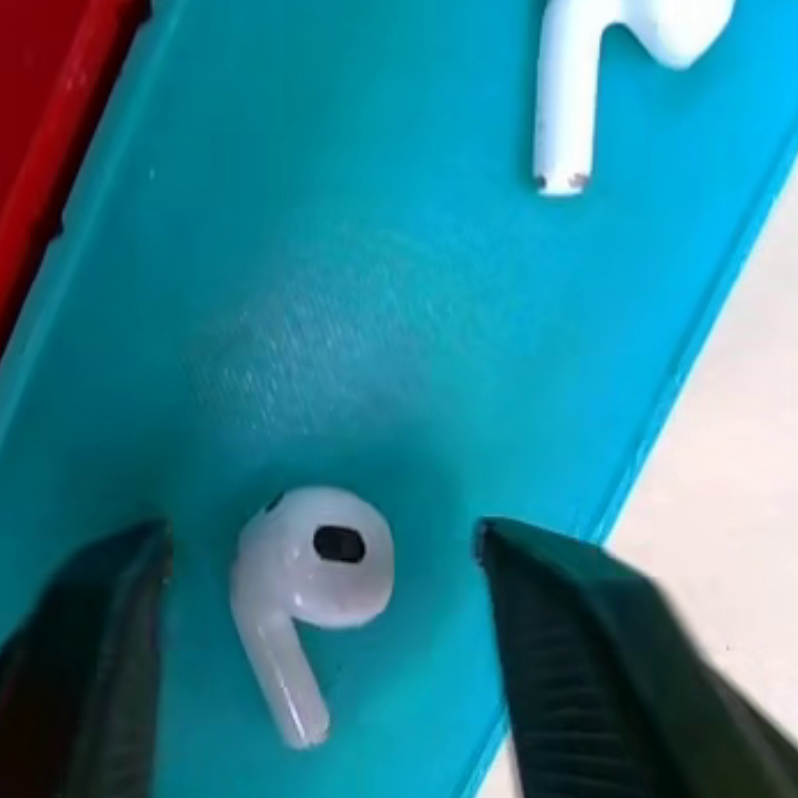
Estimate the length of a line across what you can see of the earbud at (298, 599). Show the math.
Physical size ≈ 2.5 cm
Edges: (259, 686), (349, 492)
Apparent size = √((349 − 259)² + (686 − 492)²) = 214 px
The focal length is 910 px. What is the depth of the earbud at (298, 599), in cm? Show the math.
Depth = focal length × physical size / apparent size = 910 × 2.5 / 214 = 10.6 cm
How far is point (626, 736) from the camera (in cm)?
6.6
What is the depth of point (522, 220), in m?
0.11
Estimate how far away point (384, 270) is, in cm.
10.5
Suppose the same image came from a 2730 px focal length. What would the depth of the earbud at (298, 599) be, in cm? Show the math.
Depth = focal length × physical size / apparent size = 2730 × 2.5 / 214 = 31.9 cm
